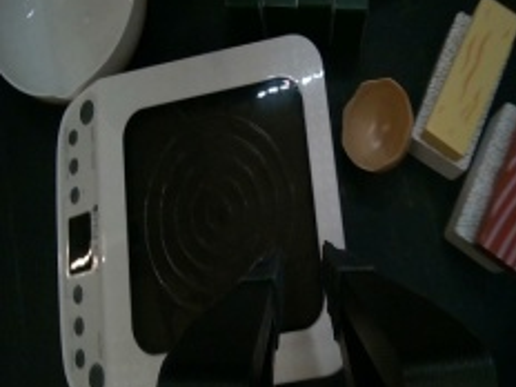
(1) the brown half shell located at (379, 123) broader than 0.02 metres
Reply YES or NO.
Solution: YES.
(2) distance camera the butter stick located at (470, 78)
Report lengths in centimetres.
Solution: ~21.9 centimetres.
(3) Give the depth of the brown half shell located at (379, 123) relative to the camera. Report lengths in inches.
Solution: ~9.3 inches.
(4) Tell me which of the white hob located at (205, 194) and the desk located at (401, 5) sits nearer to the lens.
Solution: The white hob.
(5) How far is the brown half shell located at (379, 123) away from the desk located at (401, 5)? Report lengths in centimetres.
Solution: ~8.3 centimetres.
